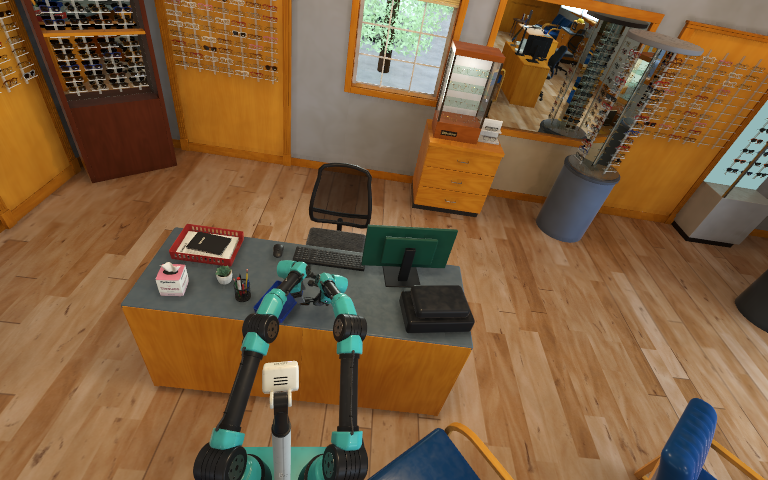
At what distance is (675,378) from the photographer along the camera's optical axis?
10.485ft

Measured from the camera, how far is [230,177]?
4.338 meters

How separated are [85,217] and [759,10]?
6346 millimetres

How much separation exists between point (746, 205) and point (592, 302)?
2.427 metres

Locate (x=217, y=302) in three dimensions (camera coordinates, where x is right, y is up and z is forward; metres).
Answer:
(-0.880, -0.330, 2.085)

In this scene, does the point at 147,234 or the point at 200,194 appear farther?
the point at 200,194

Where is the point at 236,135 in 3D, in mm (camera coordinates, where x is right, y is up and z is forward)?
(-1678, 1189, 4486)

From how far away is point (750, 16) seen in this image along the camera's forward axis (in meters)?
3.598

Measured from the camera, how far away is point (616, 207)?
4.959 metres

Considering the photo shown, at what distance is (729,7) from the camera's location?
3558 millimetres

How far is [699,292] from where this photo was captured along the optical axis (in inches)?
161.39

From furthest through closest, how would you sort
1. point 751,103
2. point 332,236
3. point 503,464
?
point 751,103 > point 332,236 > point 503,464

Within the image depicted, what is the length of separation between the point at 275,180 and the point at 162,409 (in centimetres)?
265.2

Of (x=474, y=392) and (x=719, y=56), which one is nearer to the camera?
(x=474, y=392)

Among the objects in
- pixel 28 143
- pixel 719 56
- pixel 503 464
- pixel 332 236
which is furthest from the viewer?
pixel 719 56

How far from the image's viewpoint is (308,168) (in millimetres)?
4729

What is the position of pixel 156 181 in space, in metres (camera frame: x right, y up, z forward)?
(-2.352, 0.605, 4.078)

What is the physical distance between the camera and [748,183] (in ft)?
15.216

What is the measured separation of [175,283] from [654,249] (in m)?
4.926

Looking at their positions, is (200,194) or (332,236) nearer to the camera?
(332,236)

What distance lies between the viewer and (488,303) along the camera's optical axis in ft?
11.493

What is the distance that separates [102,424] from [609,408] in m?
3.342

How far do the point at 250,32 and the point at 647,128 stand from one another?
4.249 meters
